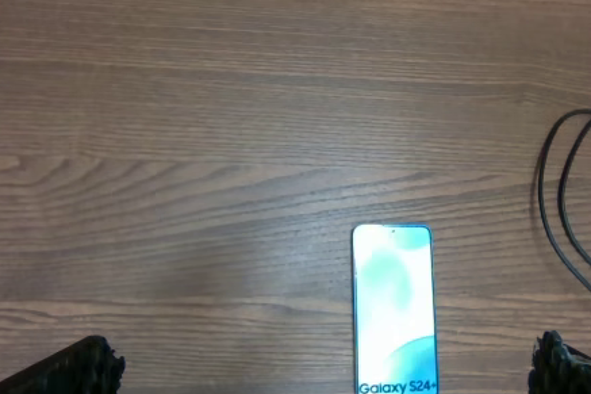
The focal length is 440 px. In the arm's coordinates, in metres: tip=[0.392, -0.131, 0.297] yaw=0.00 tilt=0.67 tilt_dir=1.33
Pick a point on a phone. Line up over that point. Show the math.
Phone: at (392, 257)
Going straight down, the gripper lands at: (265, 308)
Offset right in the picture ≈ 0.115 m
Offset up in the picture ≈ 0.046 m
Picture right, in the arm's axes = (cos(yaw), sin(yaw)) = (cos(0.00), sin(0.00)) = (1.000, 0.000)
Picture up, in the arm's axes = (-sin(yaw), cos(yaw)) = (0.000, 1.000)
Move = offset right × picture right + offset up × picture up = 0.115 × (1.000, 0.000) + 0.046 × (0.000, 1.000) = (0.115, 0.046) m
Goal = tip + move = (0.392, -0.131) + (0.115, 0.046) = (0.507, -0.085) m
Length of the move = √(0.115² + 0.046²) = 0.124 m
Lined up before moving (within 0.02 m)? 0.124 ≥ 0.02, so no
